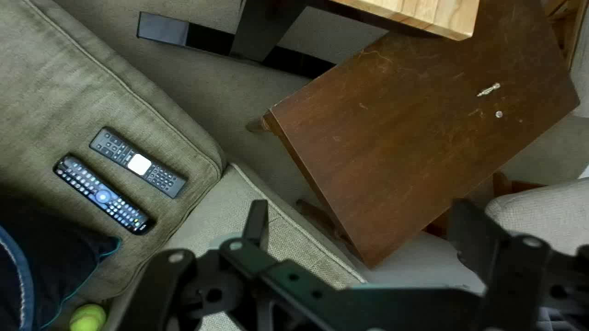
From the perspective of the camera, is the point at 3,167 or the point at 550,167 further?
the point at 550,167

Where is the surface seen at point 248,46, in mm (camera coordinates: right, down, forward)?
(-129, -327, 906)

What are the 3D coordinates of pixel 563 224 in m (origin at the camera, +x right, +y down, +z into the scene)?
(0.625, 0.133, 0.794)

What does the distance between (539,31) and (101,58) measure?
36.69 inches

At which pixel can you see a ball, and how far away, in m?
[87,317], 0.683 m

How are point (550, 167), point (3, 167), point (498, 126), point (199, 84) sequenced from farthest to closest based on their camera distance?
1. point (550, 167)
2. point (199, 84)
3. point (498, 126)
4. point (3, 167)

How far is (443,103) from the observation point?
700mm

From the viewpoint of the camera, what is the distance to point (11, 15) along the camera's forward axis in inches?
24.39

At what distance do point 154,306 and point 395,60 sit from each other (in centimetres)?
67.1

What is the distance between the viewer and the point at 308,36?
45.78 inches

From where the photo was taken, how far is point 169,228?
735mm

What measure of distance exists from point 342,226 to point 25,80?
662 mm

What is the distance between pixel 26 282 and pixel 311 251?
1.419 feet

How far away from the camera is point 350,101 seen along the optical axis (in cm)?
64.9

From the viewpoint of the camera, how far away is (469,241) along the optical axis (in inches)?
5.55

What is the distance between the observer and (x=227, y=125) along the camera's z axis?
1163 mm

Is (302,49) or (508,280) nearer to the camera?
(508,280)

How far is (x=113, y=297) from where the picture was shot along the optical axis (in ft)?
2.412
